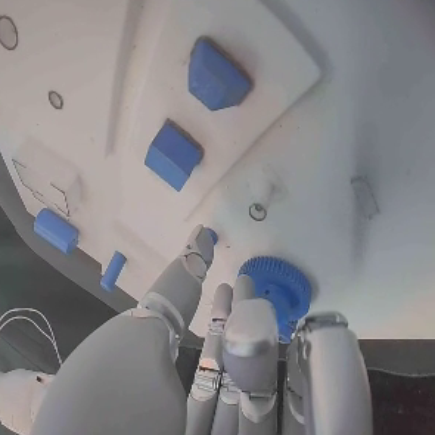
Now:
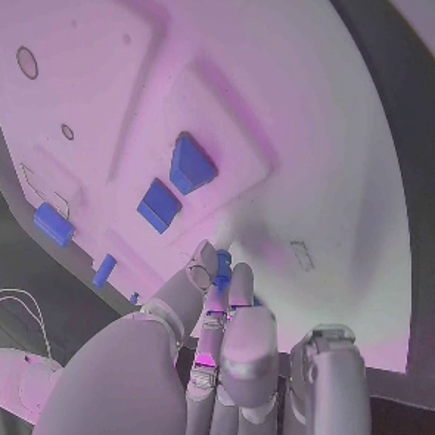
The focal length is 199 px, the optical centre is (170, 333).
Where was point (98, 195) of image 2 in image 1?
[98, 177]
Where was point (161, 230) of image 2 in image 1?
[179, 186]
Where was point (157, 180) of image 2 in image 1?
[168, 122]
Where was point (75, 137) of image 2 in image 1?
[65, 103]
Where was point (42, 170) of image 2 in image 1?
[33, 161]
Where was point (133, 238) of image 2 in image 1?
[143, 223]
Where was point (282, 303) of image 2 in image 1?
[335, 271]
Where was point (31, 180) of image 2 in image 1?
[25, 179]
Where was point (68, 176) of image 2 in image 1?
[63, 163]
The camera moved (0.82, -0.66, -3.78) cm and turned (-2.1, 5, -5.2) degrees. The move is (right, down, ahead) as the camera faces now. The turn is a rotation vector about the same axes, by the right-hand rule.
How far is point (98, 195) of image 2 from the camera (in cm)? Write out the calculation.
Same point in image 1: (98, 177)
Lens distortion: too large to triangulate
Depth ≈ 16.7 cm
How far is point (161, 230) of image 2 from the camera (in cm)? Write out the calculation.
Same point in image 1: (179, 186)
Lens distortion: too large to triangulate
Depth ≈ 11.8 cm
